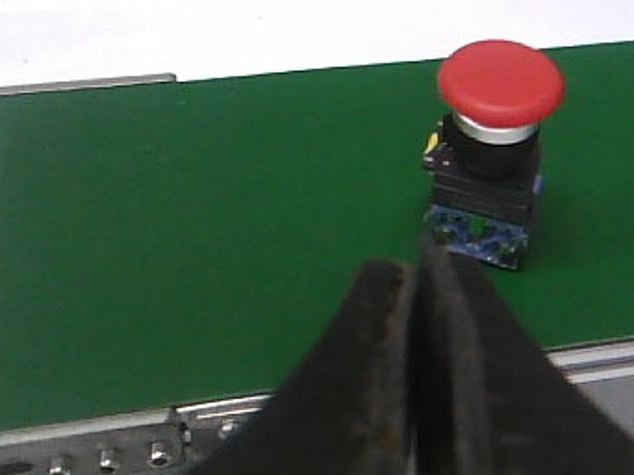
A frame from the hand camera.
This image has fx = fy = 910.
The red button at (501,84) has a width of 3.8 cm.
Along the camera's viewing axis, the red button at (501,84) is 27.8 cm out.
